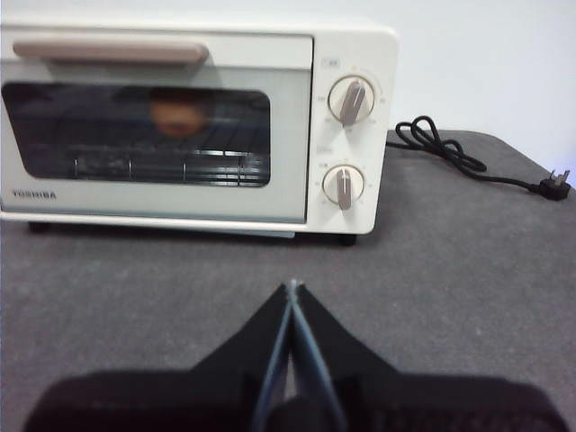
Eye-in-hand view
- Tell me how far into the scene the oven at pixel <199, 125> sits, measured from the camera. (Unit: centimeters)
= 34.5
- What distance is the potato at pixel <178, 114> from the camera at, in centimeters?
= 34.0
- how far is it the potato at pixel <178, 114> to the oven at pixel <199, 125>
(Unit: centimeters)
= 1.9
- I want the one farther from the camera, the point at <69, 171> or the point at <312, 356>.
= point at <69, 171>
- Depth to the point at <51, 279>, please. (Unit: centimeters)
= 35.4
